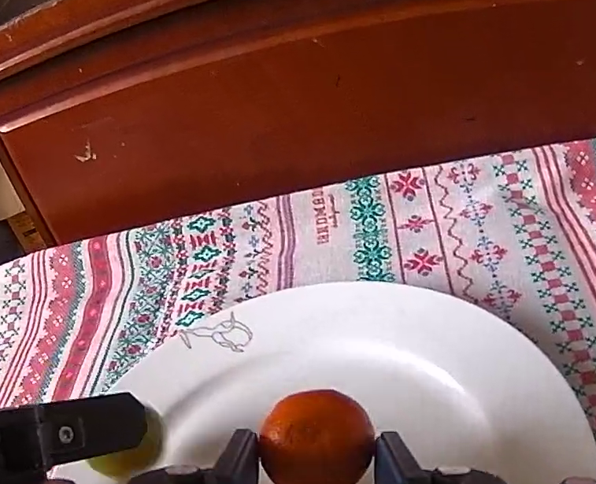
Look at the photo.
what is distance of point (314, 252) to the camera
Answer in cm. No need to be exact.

Approx. 31 centimetres.

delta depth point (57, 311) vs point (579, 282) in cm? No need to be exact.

Approx. 10 centimetres.

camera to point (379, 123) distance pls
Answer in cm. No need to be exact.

Approx. 32 centimetres.

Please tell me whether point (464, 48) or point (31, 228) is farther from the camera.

Point (31, 228).

